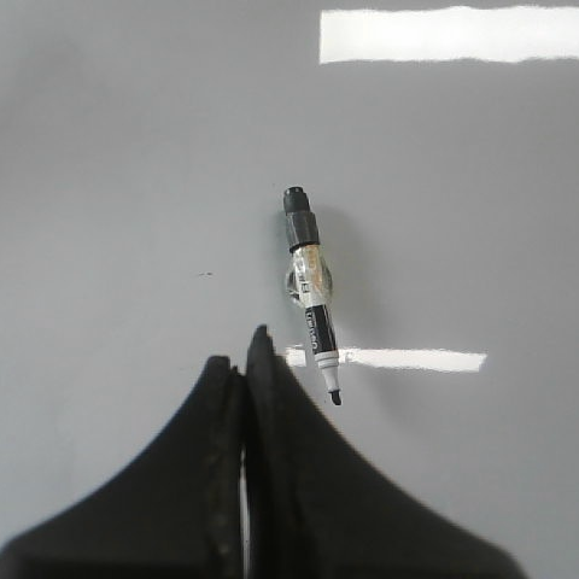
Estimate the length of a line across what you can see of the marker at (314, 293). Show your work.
True size ≈ 13.2 cm
Edge pixels: (288, 188), (339, 393)
Apparent size = √((339 - 288)² + (393 - 188)²) = 211 px
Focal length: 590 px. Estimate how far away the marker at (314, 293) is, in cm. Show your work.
Depth = focal length × true size / apparent size = 590 × 13.2 / 211 = 36.9 cm
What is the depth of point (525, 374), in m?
0.373
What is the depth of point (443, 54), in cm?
42.6
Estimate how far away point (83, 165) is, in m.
0.403
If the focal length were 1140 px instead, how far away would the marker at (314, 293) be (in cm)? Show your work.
Depth = focal length × true size / apparent size = 1140 × 13.2 / 211 = 71.3 cm
